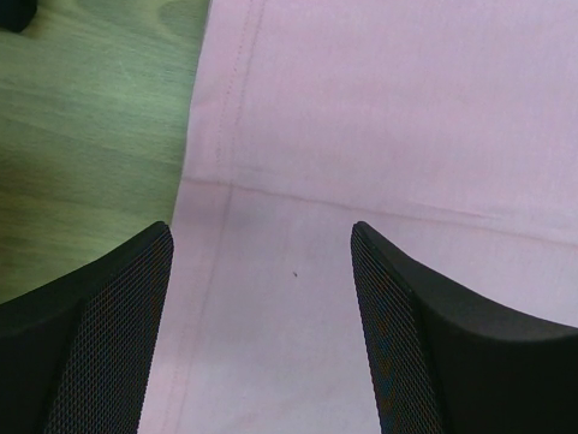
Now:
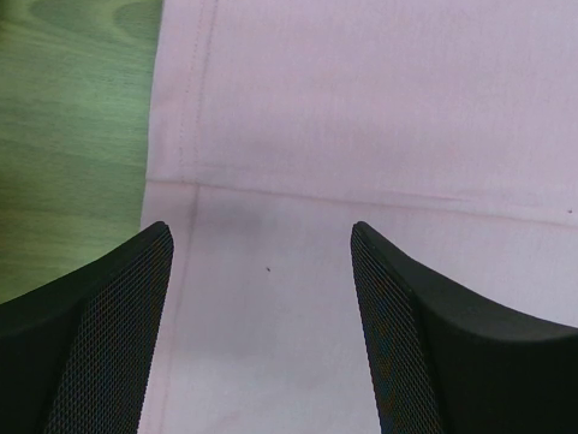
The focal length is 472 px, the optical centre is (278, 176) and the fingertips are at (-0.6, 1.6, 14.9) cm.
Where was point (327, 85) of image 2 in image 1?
[367, 95]
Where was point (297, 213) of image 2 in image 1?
[328, 220]
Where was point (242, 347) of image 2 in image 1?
[263, 350]
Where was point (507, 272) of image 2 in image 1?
[531, 291]
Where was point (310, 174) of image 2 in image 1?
[344, 183]
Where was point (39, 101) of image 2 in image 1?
[78, 93]
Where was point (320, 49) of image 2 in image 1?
[363, 59]
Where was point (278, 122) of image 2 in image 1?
[316, 128]
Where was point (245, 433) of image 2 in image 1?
out of view
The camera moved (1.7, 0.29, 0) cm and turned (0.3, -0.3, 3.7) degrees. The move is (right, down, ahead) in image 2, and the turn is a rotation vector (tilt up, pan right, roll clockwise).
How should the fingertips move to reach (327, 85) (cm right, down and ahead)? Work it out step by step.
In image 1: (367, 95)
Lens distortion: small
Without the rotation = (367, 95) rotated by (-0.3, 0.3, -3.7) degrees = (364, 92)
Disparity in x = 364 - 327 = 37 px
Pixels from centre = 364 - 278 = 86 px
Depth = (focal length * move right - pixels from centre * move ahead) / disparity = (472 * 1.7 - 86 * 0) / 37 = (802.4 - 0) / 37 = 802.4 / 37 = 21.7 cm
Right of the camera = (x - centre x) * depth / focal length = (327 - 278) * 21.7 / 472 = 2.3 cm
Down from the camera = (y - centre y) * depth / focal length = (85 - 176) * 21.7 / 472 = -4.2 cm
Offset = (right, down, depth) - fingertips = (2.3, -4.2, 21.7) - (-0.6, 1.6, 14.9) = (2.9, -5.8, 6.8) cm
Would closing now pinch that exact spot? no
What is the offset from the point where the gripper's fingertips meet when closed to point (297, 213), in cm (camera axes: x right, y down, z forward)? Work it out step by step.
In image 1: (328, 220)
Lens distortion: small
Without the rotation = (328, 220) rotated by (-0.3, 0.3, -3.7) degrees = (333, 219)
Disparity in x = 333 - 297 = 36 px
Pixels from centre = 333 - 278 = 55 px
Depth = (focal length * move right - pixels from centre * move ahead) / disparity = (472 * 1.7 - 55 * 0) / 36 = (802.4 - 0) / 36 = 802.4 / 36 = 22.3 cm
Right of the camera = (x - centre x) * depth / focal length = (297 - 278) * 22.3 / 472 = 0.9 cm
Down from the camera = (y - centre y) * depth / focal length = (213 - 176) * 22.3 / 472 = 1.7 cm
Offset = (right, down, depth) - fingertips = (0.9, 1.7, 22.3) - (-0.6, 1.6, 14.9) = (1.5, 0.1, 7.4) cm
Would closing now pinch that exact spot? no
